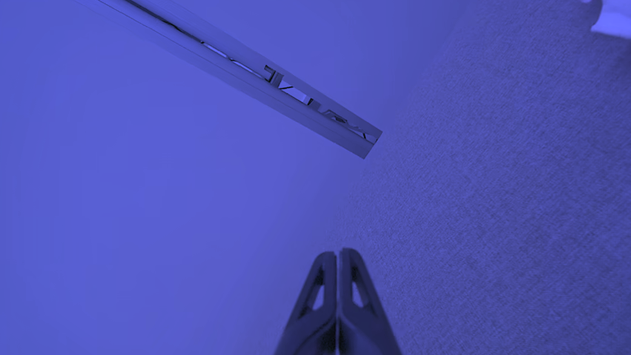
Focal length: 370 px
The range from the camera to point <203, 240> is 765 millimetres.
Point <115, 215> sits 711 millimetres from the camera.
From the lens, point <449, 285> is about 200 millimetres away.
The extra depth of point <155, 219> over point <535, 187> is 546 millimetres.
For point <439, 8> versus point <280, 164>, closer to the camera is point <439, 8>.
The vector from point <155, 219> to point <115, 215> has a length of 71 millimetres.
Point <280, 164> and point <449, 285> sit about 531 millimetres from each other.
